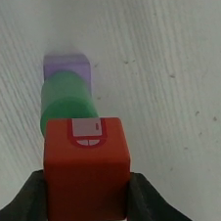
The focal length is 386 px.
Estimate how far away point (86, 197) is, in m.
0.14
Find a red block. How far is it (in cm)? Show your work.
Pixel: (85, 162)
Edge pixels: (44, 171), (129, 170)
Size in the image = √((129 - 44)² + (171 - 170)²) = 85 px
Actual size ≈ 3.0 cm
Depth = focal length × actual size / size in the image = 386 × 3.0 / 85 = 13.6 cm
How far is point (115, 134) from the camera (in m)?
0.15
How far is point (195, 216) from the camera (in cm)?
32.5
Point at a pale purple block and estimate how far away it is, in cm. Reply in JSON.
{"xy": [66, 64], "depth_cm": 24.0}
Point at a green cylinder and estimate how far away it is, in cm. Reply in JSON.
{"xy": [63, 94], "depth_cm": 19.1}
